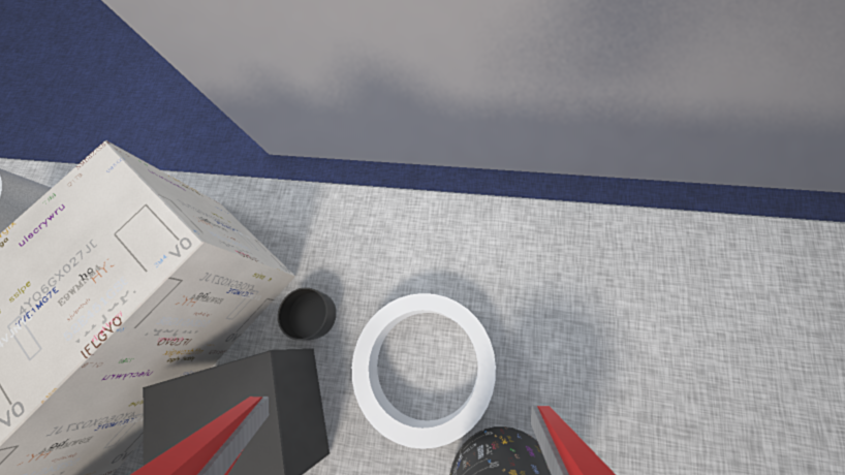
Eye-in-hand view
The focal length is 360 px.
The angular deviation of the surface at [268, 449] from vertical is 90 degrees.
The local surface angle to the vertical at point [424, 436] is 90 degrees.
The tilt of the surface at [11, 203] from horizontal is 90 degrees.
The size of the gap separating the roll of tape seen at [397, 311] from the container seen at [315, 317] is 30 mm.
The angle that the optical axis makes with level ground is 72 degrees.
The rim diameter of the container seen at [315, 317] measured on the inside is 37 mm.
